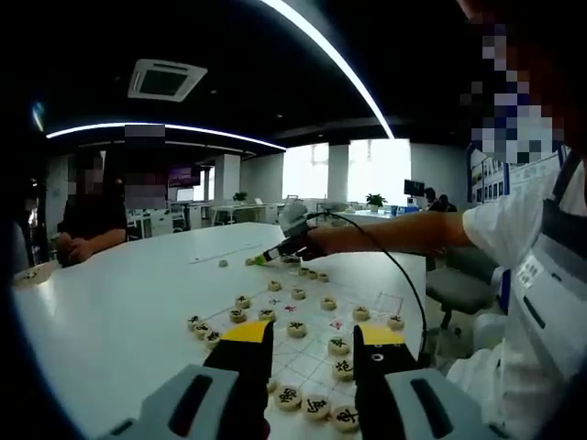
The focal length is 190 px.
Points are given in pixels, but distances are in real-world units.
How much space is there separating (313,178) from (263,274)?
5374mm

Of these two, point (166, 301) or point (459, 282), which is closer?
point (166, 301)

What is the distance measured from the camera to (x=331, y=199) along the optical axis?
17.010ft

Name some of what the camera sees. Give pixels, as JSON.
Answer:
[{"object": "white table", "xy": [119, 302]}, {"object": "chessboard", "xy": [367, 303]}]

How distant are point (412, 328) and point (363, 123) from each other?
4448mm

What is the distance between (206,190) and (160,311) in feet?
23.039

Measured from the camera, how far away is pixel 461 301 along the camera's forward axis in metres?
0.644

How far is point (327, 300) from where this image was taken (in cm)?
32.3

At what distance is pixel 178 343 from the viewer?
188mm

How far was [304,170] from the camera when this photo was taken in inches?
223.48

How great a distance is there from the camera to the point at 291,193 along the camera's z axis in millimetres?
5998

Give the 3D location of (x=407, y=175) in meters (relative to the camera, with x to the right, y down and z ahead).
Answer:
(2.395, -1.404, 3.998)

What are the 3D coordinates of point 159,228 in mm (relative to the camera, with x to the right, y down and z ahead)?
(-2273, -94, 2349)

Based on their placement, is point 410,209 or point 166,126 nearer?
point 410,209

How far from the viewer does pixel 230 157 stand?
612.3 centimetres

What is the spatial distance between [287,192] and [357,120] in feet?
10.414

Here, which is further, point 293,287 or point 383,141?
point 383,141

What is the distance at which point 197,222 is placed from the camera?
4.838 metres
